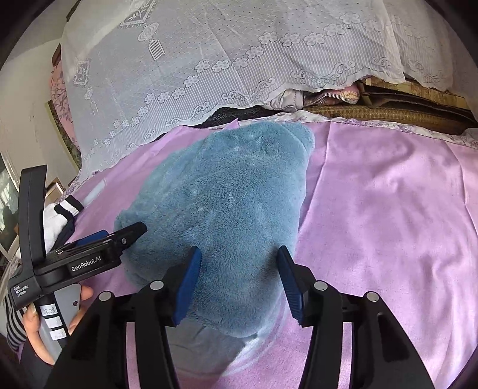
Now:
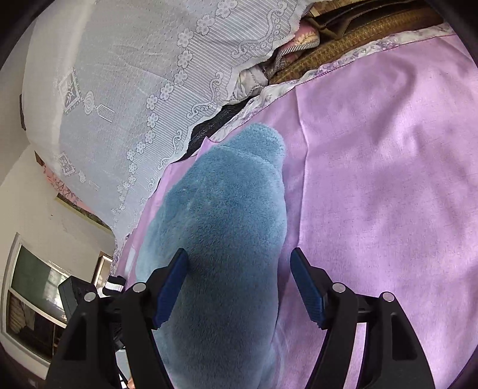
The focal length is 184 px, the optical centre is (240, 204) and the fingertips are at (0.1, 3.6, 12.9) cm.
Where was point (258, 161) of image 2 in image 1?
[300, 144]
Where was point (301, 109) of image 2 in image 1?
[330, 136]
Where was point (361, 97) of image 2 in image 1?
[373, 148]
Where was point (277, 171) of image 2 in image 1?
[307, 160]
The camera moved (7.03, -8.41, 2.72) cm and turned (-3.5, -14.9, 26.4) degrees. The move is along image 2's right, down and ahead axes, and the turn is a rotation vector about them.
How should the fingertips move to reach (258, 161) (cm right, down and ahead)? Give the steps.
In image 1: (300, 144)
Lens distortion: too large to triangulate
Depth by eye ≈ 16.0 cm
Right of the camera = (x − centre x) × depth ÷ focal length = (258 − 240) × 16.0 ÷ 184 = 1.6 cm
Down from the camera = (y − centre y) × depth ÷ focal length = (161 − 204) × 16.0 ÷ 184 = -3.7 cm
From the fingertips = (right, down, depth) − fingertips = (1.6, -3.7, 16.0) − (0.1, 3.6, 12.9) = (1.5, -7.3, 3.1) cm
Would closing now pinch that exact spot? no
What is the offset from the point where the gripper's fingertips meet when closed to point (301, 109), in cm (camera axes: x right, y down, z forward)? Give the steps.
In image 1: (330, 136)
Lens distortion: too large to triangulate
Depth by eye ≈ 19.9 cm
Right of the camera ≈ 7.7 cm
Down from the camera ≈ -11.8 cm
From the fingertips = (right, down, depth) − fingertips = (7.7, -11.8, 19.9) − (0.1, 3.6, 12.9) = (7.6, -15.4, 7.0) cm
Would closing now pinch that exact spot? no
